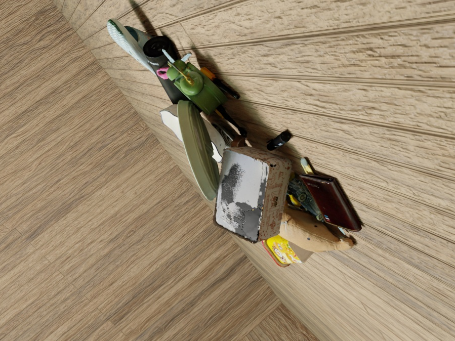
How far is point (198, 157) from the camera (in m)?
1.001
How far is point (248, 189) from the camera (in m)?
0.945
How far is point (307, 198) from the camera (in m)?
0.956
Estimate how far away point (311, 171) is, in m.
0.900
